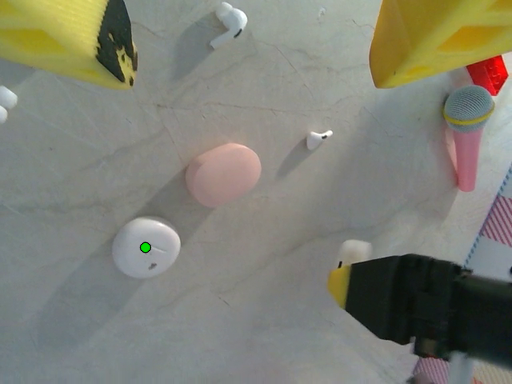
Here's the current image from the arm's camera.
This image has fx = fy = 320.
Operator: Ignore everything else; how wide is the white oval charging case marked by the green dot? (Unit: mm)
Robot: about 49 millimeters
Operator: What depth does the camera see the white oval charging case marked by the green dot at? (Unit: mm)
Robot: about 230 millimeters
